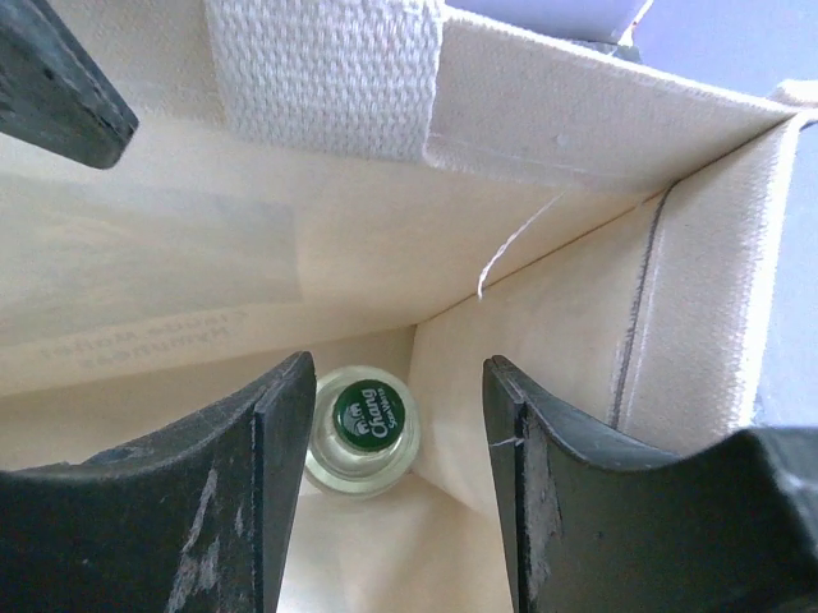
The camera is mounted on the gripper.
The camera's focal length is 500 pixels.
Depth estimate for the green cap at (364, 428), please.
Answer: I'd say 18.2 centimetres.
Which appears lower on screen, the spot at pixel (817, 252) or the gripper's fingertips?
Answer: In the image, the gripper's fingertips appear lower than the spot at pixel (817, 252).
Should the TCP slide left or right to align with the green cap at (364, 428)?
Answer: I'm going with left.
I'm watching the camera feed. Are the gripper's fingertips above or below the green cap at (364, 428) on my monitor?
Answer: The gripper's fingertips appear above the green cap at (364, 428) in the photo.
